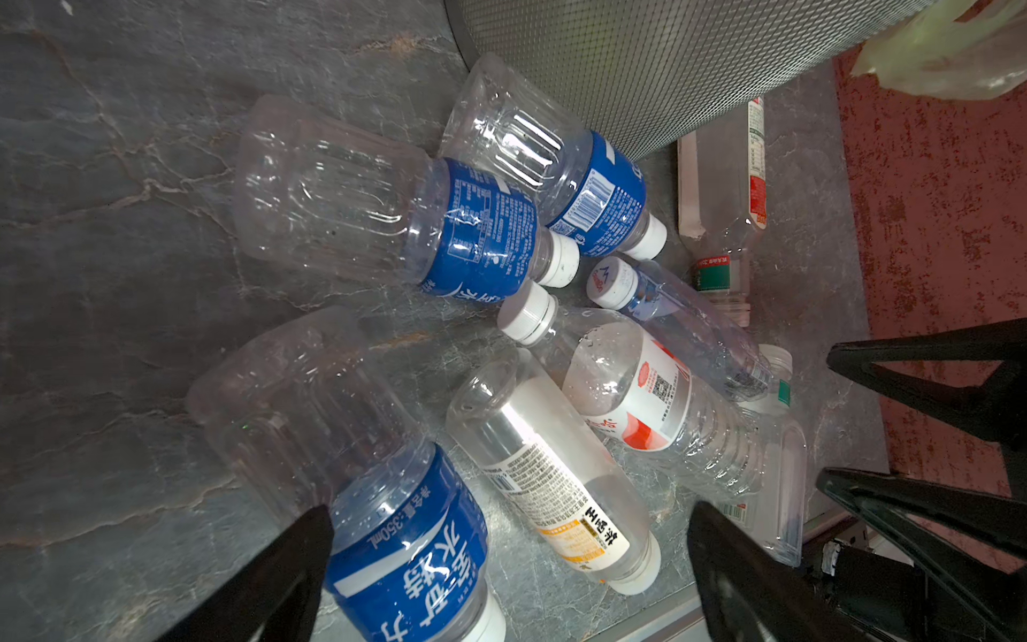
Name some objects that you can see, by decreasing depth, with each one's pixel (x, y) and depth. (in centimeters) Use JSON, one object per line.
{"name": "clear plastic bottle", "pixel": [729, 215], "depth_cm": 30.6}
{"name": "clear plastic bottle", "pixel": [722, 354], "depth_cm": 26.6}
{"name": "clear plastic bottle", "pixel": [581, 188], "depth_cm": 20.4}
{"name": "clear plastic bottle", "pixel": [626, 384], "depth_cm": 20.0}
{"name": "metal mesh basket", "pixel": [644, 75], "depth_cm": 19.0}
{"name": "clear plastic bottle", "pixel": [510, 418], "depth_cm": 17.3}
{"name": "clear plastic bottle", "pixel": [313, 190], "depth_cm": 13.2}
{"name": "clear plastic bottle", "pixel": [300, 413], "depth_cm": 12.3}

